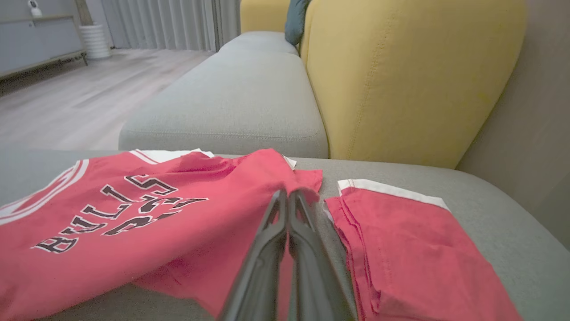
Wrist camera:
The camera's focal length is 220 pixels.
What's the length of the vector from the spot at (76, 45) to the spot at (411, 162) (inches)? Best guess: 128.7 inches.
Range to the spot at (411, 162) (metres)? Approximately 0.514 metres.
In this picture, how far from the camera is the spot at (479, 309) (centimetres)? About 16.9 centimetres.
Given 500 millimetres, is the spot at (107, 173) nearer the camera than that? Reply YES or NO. YES
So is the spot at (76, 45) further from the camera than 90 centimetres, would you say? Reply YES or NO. YES
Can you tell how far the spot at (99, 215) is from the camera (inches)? Approximately 10.1 inches.
